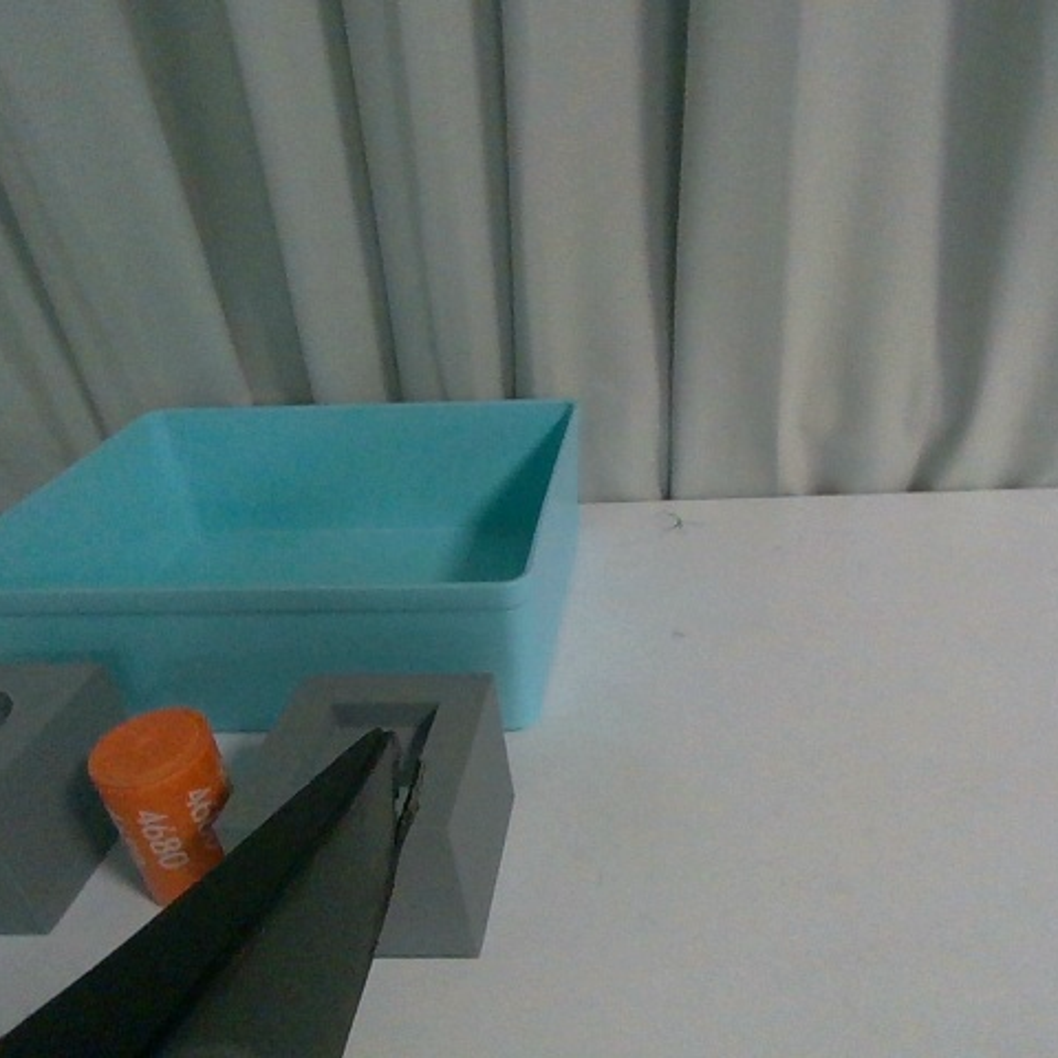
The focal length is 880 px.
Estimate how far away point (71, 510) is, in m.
0.551
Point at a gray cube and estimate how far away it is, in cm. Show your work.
Position in the image: (27, 832)
Endpoints: (34, 666), (34, 931)
Span in pixels = 931 − 666 = 265 px
Physical span ≈ 11.9 cm
Distance = focal length × physical span ÷ span in pixels = 880 × 11.9 ÷ 265 = 39.5 cm
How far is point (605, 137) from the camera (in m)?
0.553
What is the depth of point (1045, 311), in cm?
61.4
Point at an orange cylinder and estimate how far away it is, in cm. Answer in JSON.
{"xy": [155, 770], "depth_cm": 35.5}
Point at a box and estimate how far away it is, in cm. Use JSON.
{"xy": [223, 556], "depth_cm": 65.5}
